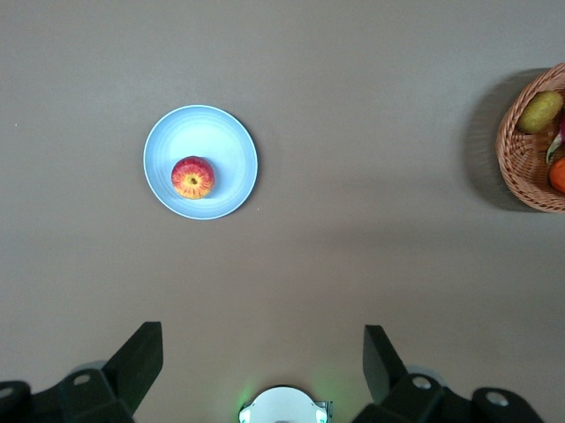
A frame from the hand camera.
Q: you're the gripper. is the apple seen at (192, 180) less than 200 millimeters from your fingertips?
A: no
